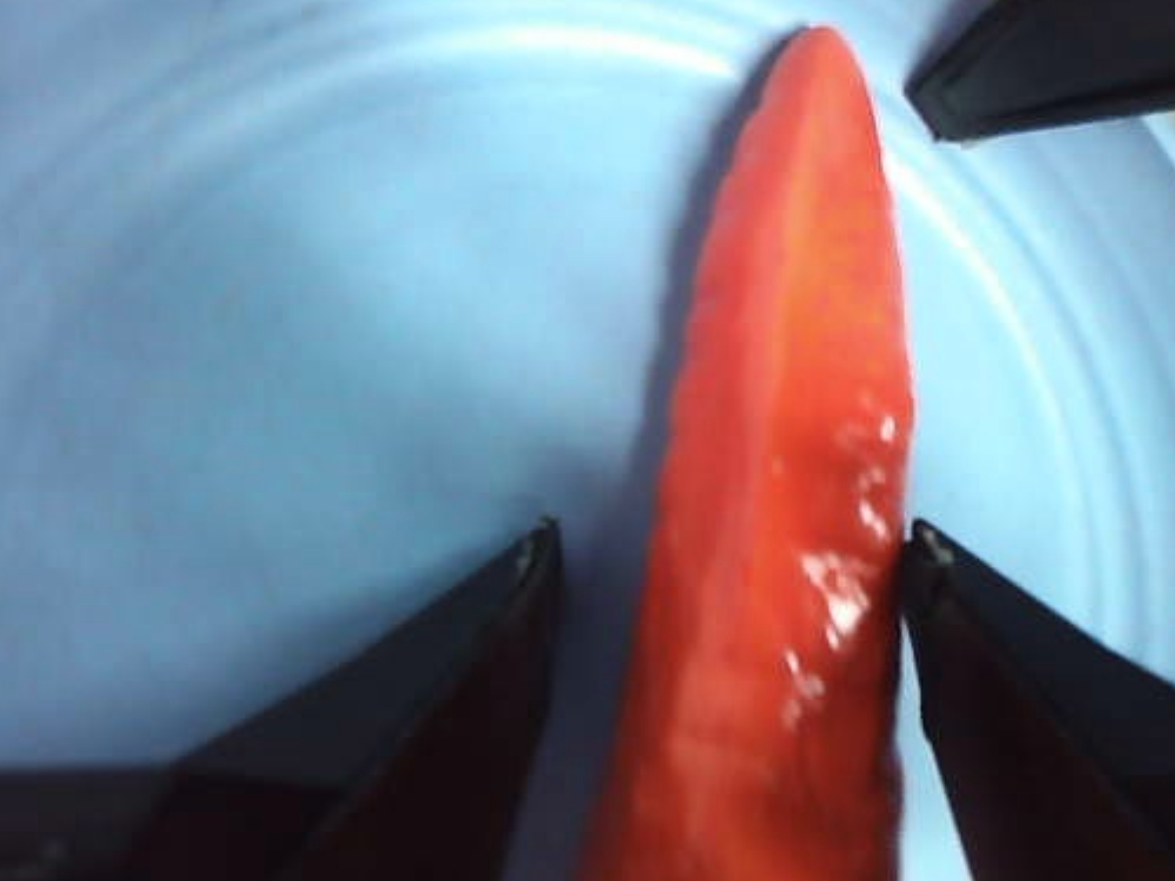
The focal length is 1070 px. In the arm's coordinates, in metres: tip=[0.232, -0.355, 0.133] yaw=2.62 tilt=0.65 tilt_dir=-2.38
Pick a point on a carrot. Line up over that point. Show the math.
Carrot: pixel (775, 552)
Where the gripper would land: (742, 600)
Error right in the image ≈ 0.001 m
Error up in the image ≈ 0.005 m
Image right, in the arm's axes = (cos(yaw), sin(yaw)) = (cos(2.62), sin(2.62)) = (-0.867, 0.498)
Image up, in the arm's axes = (-sin(yaw), cos(yaw)) = (-0.498, -0.867)
Move = error right · image right + error up · image up = 0.001 · (-0.867, 0.498) + 0.005 · (-0.498, -0.867) = (-0.003, -0.004) m
Target = tip + move = (0.232, -0.355) + (-0.003, -0.004) = (0.229, -0.359) m
Length of the move = √((-0.003)² + (-0.004)²) = 0.005 m
Already lined up (within 0.02 m)? 0.005 < 0.02, so yes
